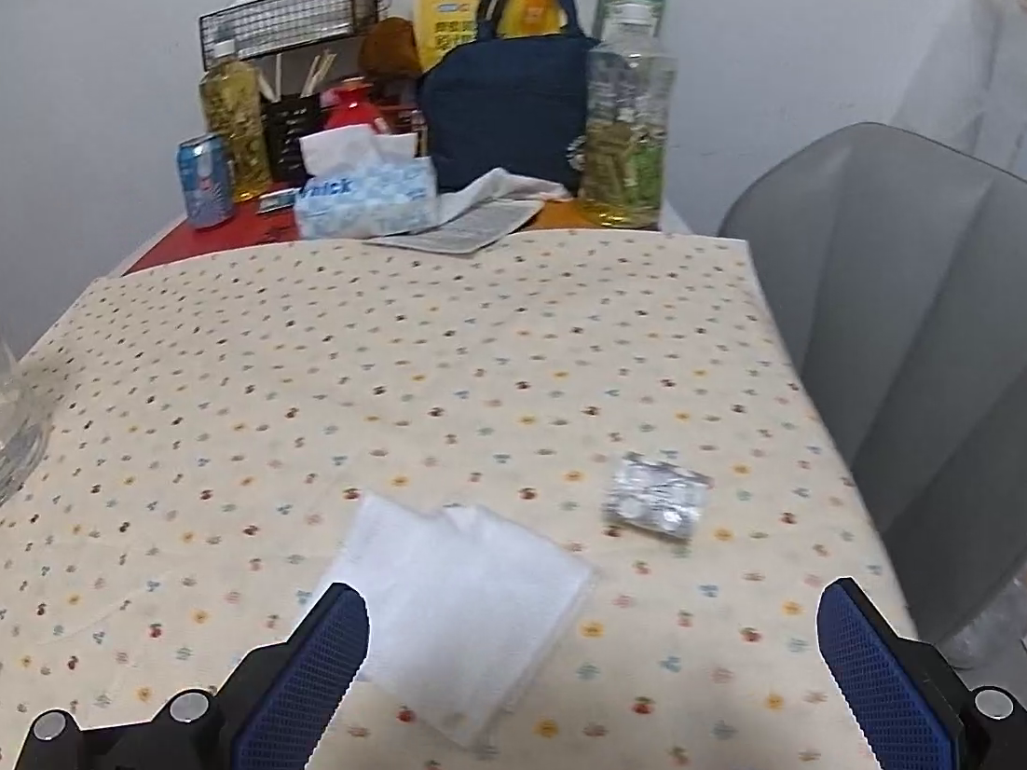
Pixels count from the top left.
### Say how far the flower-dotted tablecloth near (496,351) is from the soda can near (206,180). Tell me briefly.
Looks like 487 mm.

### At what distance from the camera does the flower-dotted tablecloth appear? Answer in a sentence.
I'd estimate 373 mm.

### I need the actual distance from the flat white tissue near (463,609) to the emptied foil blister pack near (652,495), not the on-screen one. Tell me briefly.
Roughly 97 mm.

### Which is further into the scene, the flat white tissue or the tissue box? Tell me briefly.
The tissue box, by depth.

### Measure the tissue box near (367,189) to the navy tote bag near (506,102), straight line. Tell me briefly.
Looks like 183 mm.

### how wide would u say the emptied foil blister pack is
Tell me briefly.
About 41 mm, judging by the image.

